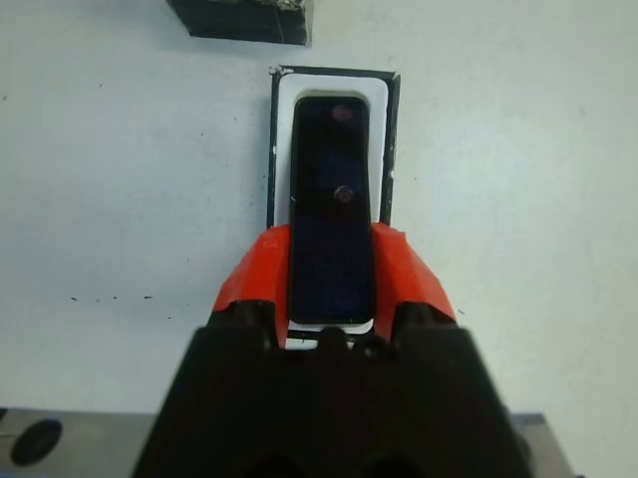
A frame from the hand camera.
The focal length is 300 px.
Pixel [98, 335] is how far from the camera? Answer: 14.8 cm or so.
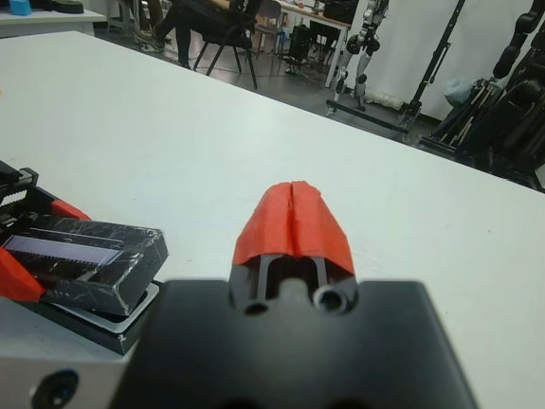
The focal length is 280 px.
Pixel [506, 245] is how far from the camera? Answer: 35.8 cm or so.
